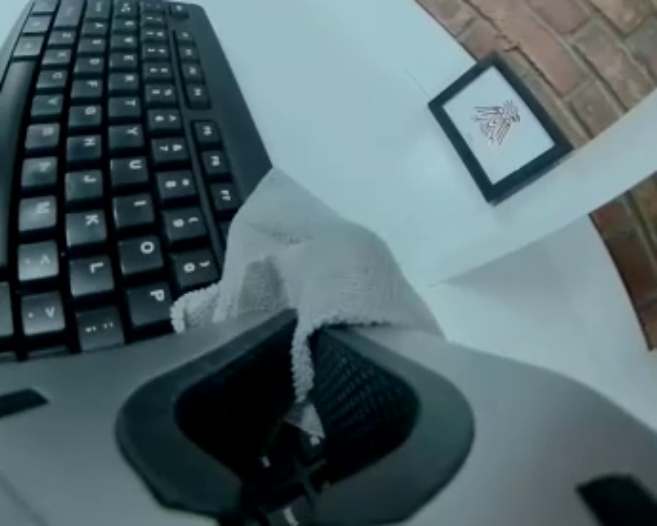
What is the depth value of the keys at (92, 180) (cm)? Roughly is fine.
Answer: It's 10 centimetres away.
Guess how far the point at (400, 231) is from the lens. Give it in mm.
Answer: It's 211 millimetres away.
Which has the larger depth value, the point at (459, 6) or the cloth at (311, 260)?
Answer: That would be the point at (459, 6).
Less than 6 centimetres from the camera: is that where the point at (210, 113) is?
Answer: No.
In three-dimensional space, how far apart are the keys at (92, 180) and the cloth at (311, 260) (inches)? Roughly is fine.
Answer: Roughly 4 inches in a straight line.
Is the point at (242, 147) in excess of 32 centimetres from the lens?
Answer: No.
